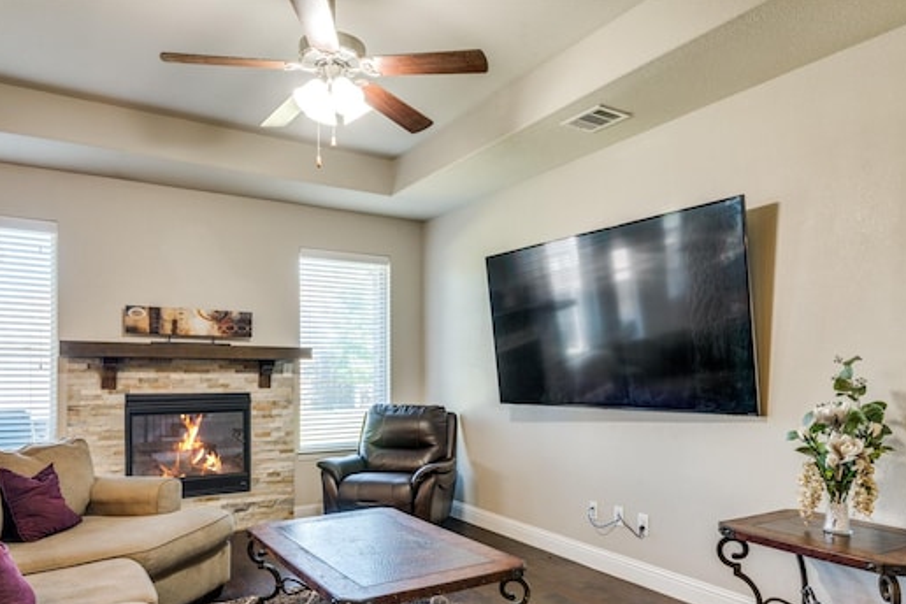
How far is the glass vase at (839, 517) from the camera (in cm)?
249.0
